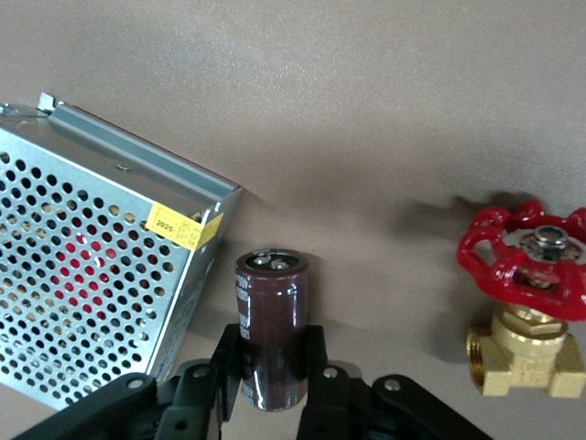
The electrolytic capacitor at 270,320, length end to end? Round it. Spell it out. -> Seven centimetres
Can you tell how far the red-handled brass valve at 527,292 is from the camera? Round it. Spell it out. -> Ten centimetres
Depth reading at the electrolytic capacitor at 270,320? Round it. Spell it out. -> Fourteen centimetres
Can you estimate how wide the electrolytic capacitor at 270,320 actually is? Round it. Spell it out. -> Three centimetres
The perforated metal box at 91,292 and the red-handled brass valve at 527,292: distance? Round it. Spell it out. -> Fifteen centimetres
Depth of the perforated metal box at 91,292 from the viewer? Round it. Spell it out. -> Thirteen centimetres
